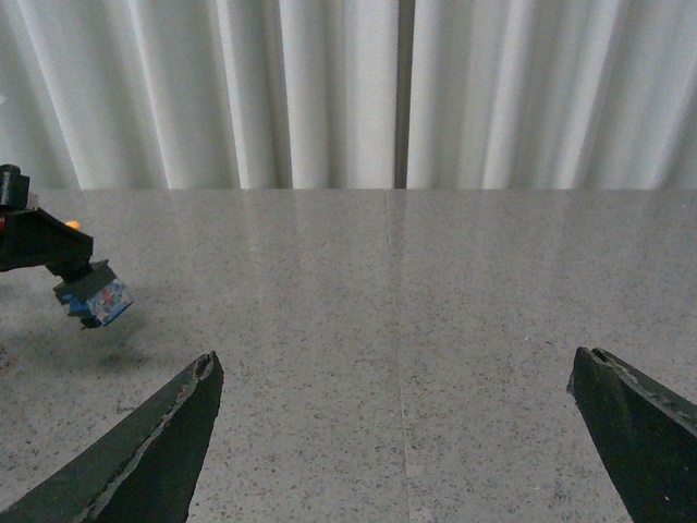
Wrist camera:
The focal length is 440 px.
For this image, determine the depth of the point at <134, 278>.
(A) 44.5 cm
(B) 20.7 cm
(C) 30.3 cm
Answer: (A) 44.5 cm
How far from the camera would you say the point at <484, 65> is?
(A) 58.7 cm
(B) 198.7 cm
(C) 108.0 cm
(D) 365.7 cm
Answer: (A) 58.7 cm
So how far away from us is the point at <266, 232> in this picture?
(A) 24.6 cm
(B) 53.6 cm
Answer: (B) 53.6 cm
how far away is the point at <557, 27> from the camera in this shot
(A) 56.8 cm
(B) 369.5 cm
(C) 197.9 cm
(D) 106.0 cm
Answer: (A) 56.8 cm
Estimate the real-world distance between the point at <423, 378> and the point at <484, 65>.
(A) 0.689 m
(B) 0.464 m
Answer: (B) 0.464 m
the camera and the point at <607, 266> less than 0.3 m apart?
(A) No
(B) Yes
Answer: (A) No
